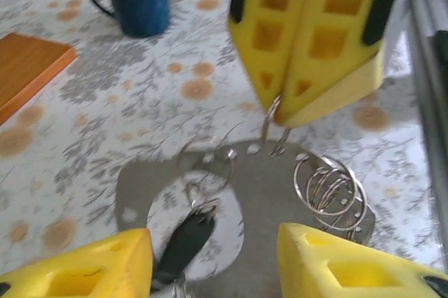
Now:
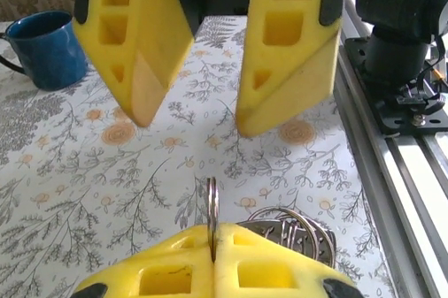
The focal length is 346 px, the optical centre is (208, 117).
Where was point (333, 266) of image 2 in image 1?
[389, 250]
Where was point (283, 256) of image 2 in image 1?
on the gripper
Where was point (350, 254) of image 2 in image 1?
[408, 243]
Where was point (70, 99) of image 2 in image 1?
[152, 49]
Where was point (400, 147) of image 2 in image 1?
out of view
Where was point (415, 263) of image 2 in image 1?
out of view
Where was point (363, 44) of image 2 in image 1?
out of view
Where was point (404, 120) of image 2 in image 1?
out of view
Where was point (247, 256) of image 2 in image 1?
on the gripper
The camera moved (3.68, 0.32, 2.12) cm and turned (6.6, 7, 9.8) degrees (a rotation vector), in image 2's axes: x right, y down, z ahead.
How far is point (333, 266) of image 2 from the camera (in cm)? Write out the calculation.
In image 1: (389, 250)
Lens distortion: small
With the camera's turn undone = (389, 250) rotated by (-6.6, -7, -9.8) degrees = (368, 259)
Disparity in x = 368 - 333 = 35 px
Pixels from centre = 368 - 208 = 160 px
Depth = (focal length × move right - pixels from centre × move ahead) / disparity = (346 × 3.68 - 160 × 2.12) / 35 = (1273.28 - 339.2) / 35 = 934.08 / 35 = 26.7 cm
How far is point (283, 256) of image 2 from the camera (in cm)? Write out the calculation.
In image 1: it moves with the camera, so can't triangulate
Depth by eye ≈ 7.2 cm
